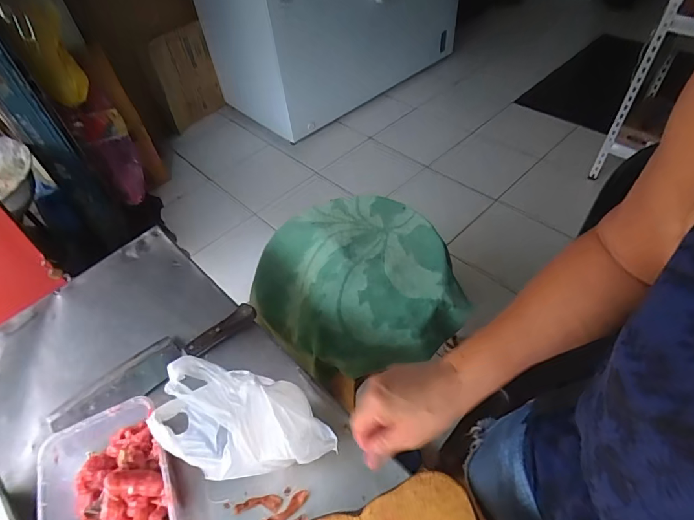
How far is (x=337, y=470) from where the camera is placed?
2.020ft

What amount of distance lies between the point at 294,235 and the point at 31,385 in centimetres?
61.0

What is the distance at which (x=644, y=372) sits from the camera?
0.228 metres

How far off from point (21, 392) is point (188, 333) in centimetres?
28.8

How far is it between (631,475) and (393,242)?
782 mm

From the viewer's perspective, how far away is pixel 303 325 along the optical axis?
879mm

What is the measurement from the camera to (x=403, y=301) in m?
0.906

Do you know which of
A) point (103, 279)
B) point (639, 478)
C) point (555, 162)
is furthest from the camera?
point (555, 162)

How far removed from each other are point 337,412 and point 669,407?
1.653ft

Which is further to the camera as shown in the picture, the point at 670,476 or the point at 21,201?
the point at 21,201

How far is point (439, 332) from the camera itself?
0.902 meters

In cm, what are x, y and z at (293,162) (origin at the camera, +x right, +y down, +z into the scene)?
(-28.8, -52.6, 223.1)

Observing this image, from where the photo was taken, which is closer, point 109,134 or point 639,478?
point 639,478

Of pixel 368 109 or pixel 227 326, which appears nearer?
pixel 227 326

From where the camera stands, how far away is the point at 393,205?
109.3 cm

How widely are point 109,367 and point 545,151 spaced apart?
2.102 m

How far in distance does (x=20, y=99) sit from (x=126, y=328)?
38.41 inches

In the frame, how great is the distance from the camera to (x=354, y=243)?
1.004m

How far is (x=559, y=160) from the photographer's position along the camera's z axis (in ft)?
6.636

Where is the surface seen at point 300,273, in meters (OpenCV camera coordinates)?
(-0.112, 0.033, 0.985)

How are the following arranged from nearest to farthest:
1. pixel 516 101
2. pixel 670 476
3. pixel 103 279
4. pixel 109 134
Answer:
pixel 670 476, pixel 103 279, pixel 109 134, pixel 516 101

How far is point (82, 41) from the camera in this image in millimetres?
1499

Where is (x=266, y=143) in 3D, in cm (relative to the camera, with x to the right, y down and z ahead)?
(-44.4, -64.0, 227.8)
